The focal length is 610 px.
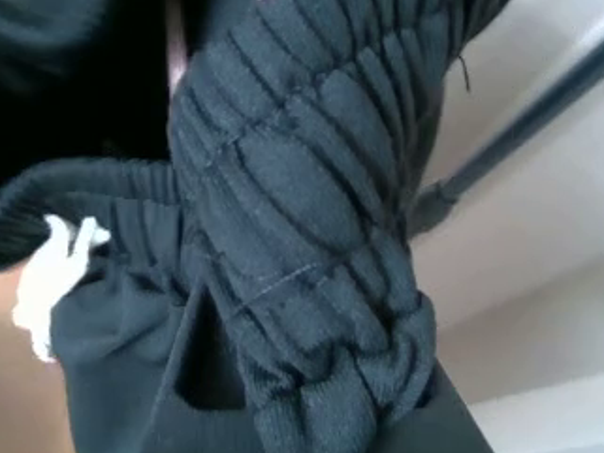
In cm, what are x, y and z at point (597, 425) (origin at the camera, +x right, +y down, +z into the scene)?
(36.7, 25.1, 79.6)

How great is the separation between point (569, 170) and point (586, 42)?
0.14m

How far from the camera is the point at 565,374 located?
31.96 inches

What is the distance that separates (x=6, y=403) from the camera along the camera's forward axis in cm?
101.9

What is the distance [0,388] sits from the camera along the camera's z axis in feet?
3.37

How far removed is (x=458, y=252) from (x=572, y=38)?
313 mm

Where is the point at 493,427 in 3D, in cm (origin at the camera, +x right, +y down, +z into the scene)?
(28.6, 30.6, 94.8)

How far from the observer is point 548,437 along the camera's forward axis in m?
0.88

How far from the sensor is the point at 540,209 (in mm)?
763

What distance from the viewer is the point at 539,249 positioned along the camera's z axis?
81.1cm

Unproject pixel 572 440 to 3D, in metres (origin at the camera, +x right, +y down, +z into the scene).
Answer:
(0.357, 0.287, 0.841)

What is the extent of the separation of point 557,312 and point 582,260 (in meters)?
0.08

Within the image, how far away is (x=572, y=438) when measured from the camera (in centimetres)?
84.0

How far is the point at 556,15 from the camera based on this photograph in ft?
2.31

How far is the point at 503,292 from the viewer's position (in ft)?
2.93
